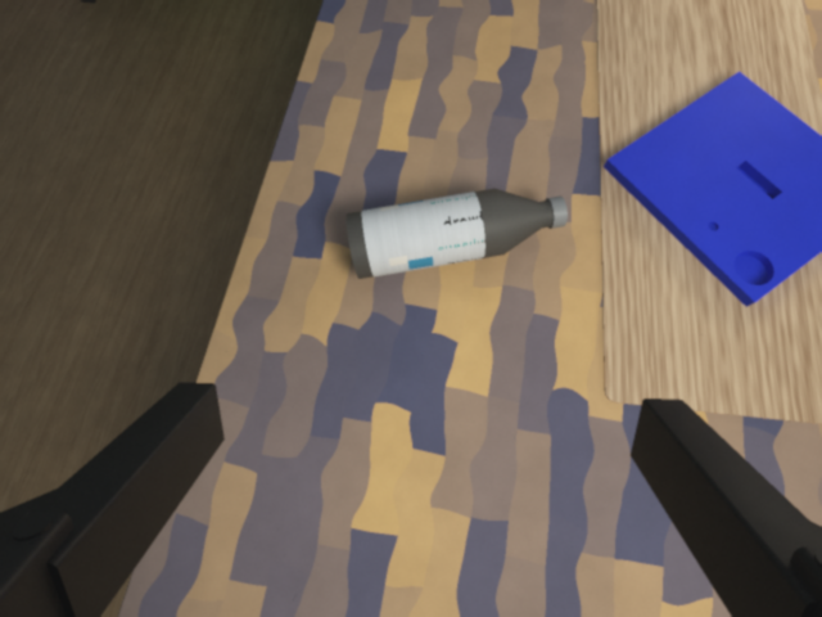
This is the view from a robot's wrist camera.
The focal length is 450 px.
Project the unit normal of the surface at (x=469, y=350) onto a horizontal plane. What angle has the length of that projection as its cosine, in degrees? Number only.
90
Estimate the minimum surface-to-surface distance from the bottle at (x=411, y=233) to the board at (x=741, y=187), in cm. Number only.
8.4
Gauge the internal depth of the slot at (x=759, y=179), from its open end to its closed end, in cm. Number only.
1.2
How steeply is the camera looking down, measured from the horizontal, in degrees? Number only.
71
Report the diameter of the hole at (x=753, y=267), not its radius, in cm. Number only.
3.6
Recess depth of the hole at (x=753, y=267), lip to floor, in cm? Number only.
1.0
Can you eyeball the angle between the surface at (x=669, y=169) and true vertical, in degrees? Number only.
90
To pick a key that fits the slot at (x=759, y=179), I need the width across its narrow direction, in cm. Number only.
1.4
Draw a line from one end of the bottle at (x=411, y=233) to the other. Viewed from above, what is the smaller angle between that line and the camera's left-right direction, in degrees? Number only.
9
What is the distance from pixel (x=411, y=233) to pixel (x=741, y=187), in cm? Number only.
34.4
